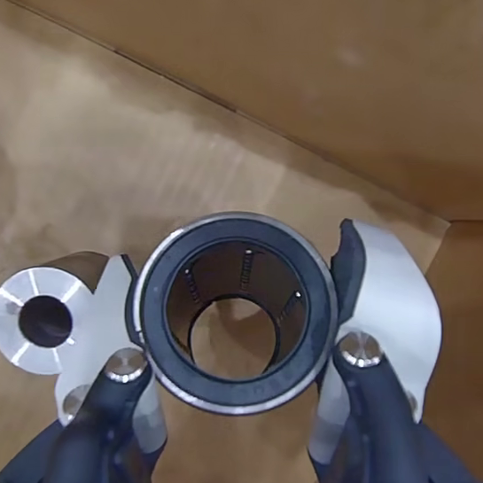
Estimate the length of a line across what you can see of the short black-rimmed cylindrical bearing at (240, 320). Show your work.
Physical size ≈ 4.9 cm
Endpoints: (192, 223), (282, 403)
Apparent size = sqrt((282 - 192)^2 + (403 - 223)^2) = 201 px
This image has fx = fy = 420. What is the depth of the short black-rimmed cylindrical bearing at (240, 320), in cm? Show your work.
Depth = focal length * physical size / apparent size = 420 * 4.9 / 201 = 10.2 cm
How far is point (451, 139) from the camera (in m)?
0.110
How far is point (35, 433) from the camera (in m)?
0.194
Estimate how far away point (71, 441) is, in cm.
7.2
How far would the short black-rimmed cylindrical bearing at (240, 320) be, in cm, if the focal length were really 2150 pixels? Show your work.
Depth = focal length * physical size / apparent size = 2150 * 4.9 / 201 = 52.4 cm
